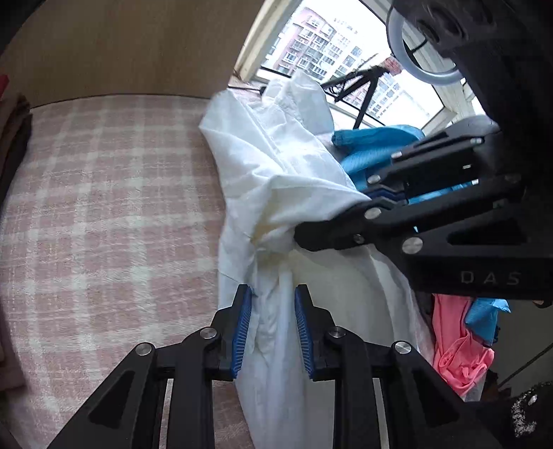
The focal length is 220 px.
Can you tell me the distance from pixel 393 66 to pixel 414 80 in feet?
1.20

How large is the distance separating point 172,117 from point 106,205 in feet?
0.44

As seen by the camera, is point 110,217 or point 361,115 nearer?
point 110,217

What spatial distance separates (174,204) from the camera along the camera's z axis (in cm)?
15.5

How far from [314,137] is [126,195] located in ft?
0.72

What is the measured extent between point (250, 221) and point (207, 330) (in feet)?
0.22

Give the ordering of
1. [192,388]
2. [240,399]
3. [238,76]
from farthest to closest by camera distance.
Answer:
1. [238,76]
2. [240,399]
3. [192,388]

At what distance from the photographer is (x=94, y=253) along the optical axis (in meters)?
0.10

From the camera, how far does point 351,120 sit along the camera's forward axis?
0.53 meters

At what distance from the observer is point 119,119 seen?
0.17 meters

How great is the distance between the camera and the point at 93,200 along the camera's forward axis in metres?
0.12

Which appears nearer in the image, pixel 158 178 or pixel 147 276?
pixel 147 276

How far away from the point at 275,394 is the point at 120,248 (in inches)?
5.19

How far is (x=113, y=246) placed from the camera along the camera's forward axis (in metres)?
0.12

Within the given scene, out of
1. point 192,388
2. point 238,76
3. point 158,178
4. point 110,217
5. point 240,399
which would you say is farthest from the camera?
point 238,76

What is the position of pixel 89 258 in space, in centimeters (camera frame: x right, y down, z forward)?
(-12.0, 2.1, 10.1)

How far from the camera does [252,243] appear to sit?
5.03 inches

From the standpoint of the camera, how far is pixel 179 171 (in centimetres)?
17.3

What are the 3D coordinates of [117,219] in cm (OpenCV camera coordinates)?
(-11.2, -0.5, 12.5)

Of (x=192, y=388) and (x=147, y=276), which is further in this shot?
(x=147, y=276)

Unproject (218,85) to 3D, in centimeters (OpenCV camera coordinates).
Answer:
(-8.0, -19.8, 25.6)

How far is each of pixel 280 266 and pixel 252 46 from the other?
401mm

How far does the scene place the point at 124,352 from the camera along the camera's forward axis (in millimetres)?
86
